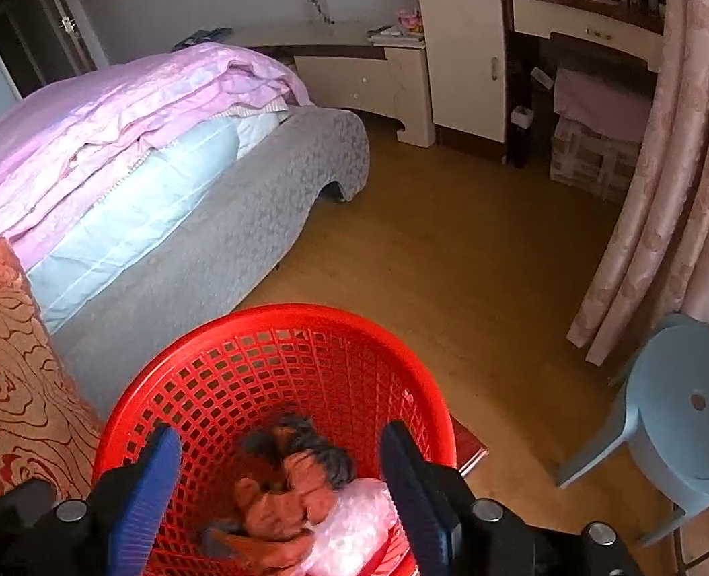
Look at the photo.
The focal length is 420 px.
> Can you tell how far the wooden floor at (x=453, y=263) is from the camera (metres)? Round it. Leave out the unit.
1.05
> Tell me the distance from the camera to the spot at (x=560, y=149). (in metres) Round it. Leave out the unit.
1.19
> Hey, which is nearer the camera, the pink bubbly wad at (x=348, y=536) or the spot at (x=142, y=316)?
pink bubbly wad at (x=348, y=536)
